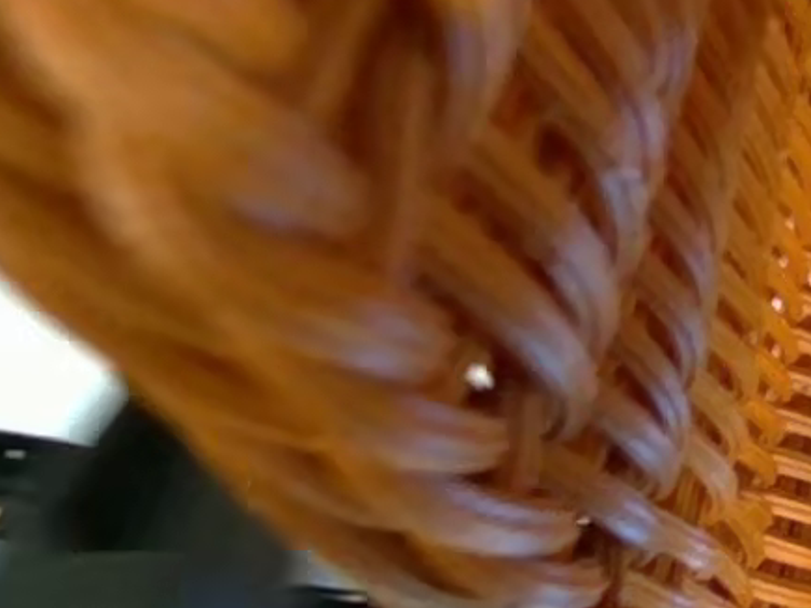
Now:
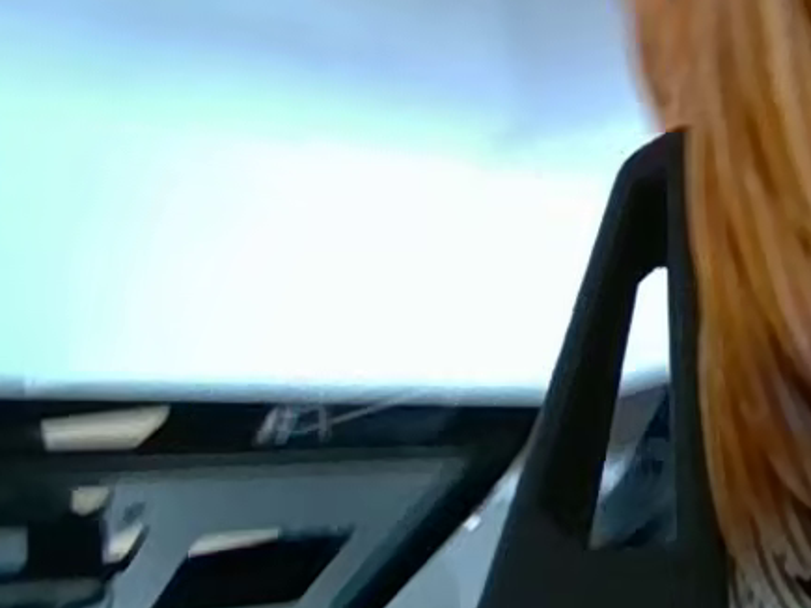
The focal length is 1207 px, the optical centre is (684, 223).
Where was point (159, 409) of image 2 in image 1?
hidden
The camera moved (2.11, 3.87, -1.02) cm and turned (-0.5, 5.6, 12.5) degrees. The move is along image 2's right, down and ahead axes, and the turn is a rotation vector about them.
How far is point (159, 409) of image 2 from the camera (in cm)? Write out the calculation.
Match in image 1: hidden, so can't triangulate
Estimated depth ≈ 33.6 cm
